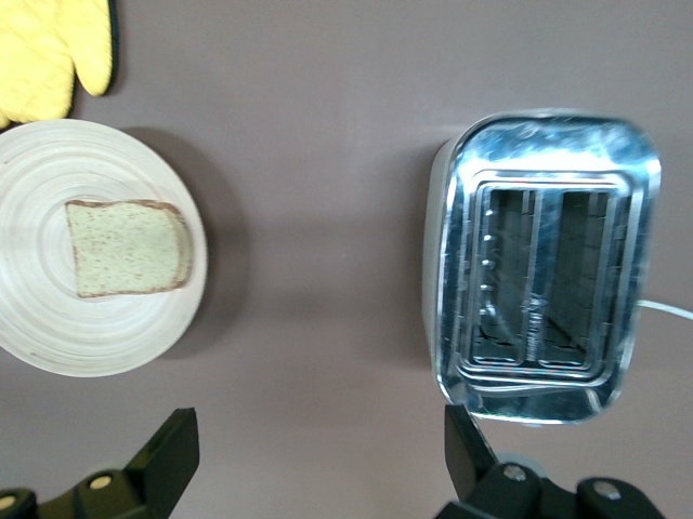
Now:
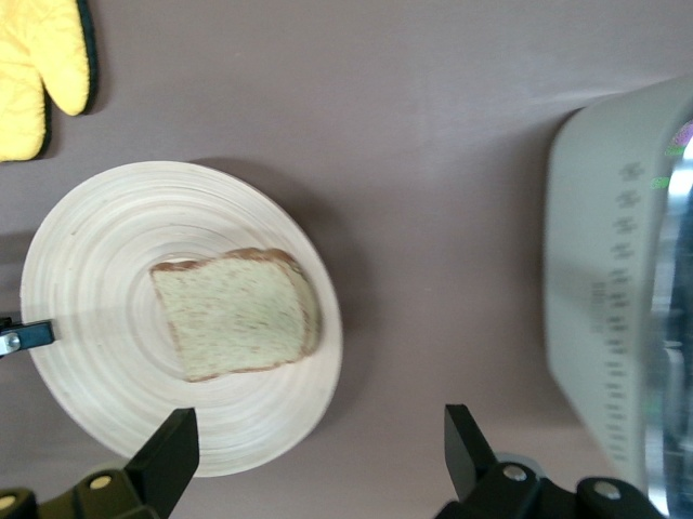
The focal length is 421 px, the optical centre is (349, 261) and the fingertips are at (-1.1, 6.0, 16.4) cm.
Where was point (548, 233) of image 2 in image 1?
[425, 219]
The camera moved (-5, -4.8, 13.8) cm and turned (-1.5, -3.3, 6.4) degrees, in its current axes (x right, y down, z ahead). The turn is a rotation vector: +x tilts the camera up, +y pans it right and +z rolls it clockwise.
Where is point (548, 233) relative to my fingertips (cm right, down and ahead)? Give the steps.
In image 1: (425, 219)
Lens distortion: small
Without the rotation = (425, 219) rotated by (1.5, 3.3, -6.4) degrees = (445, 198)
Parallax in x = 445 - 548 = -103 px
Pixels from centre = 445 - 349 = 96 px
Depth = (focal length × move right - pixels from centre × move ahead) / parallax = (421 × (-5) - 96 × 13.8) / (-103) = (-2105 - 1324.8) / (-103) = -3429.8 / (-103) = 33.3 cm
Right of the camera ≈ 15.9 cm
Down from the camera ≈ -2.2 cm
From the fingertips = (right, down, depth) - fingertips = (15.9, -2.2, 33.3) - (-1.1, 6.0, 16.4) = (17.0, -8.2, 16.9) cm
Would closing now pinch that exact spot? no
